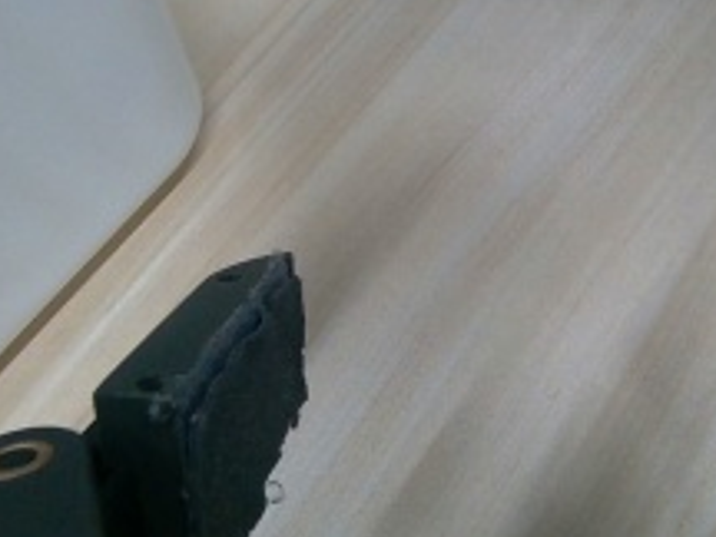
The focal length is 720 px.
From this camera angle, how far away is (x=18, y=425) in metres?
0.16

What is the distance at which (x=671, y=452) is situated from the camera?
0.434 feet

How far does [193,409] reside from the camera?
0.07 m

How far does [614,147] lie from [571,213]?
2.1 cm

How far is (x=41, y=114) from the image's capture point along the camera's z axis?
13.5 centimetres

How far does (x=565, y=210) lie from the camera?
0.16 metres

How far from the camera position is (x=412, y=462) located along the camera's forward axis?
0.14 meters

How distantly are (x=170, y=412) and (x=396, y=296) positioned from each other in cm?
9.3

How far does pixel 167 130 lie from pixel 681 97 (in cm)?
11.8

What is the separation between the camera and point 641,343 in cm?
14.2

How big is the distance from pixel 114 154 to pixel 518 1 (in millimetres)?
105

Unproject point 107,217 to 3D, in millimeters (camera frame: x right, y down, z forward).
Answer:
(-52, -11, 164)

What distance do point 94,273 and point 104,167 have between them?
0.03 m

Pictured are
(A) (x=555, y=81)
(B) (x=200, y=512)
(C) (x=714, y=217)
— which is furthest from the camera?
(A) (x=555, y=81)

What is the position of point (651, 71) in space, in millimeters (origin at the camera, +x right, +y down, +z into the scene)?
(72, -49, 167)

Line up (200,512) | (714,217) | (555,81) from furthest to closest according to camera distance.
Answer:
(555,81) > (714,217) > (200,512)

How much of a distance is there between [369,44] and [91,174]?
7.5cm

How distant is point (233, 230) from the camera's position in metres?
0.17

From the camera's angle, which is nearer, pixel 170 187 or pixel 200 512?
pixel 200 512

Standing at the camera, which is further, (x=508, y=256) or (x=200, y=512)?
(x=508, y=256)

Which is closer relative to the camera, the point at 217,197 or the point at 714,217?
the point at 714,217

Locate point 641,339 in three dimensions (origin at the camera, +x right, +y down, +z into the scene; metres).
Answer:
(0.059, 0.015, 0.142)

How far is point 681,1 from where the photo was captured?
17.4 cm
